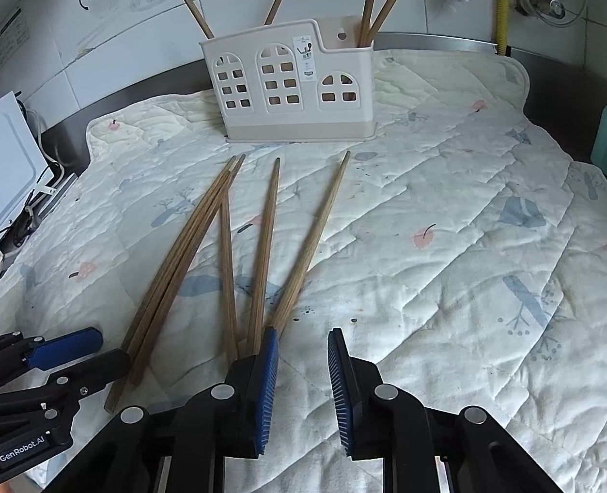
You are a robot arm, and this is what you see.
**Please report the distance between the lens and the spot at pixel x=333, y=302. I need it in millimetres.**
About 168 millimetres from the camera.

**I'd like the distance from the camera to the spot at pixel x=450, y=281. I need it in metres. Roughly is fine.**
It's roughly 0.16 metres from the lens.

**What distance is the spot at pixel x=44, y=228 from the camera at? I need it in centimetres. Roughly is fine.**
Estimated at 32 centimetres.

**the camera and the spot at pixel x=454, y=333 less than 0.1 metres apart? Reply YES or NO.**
NO

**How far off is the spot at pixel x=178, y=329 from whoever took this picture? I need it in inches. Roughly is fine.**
The depth is 7 inches.

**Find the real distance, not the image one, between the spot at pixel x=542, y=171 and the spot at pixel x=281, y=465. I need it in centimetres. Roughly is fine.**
Roughly 34 centimetres in a straight line.

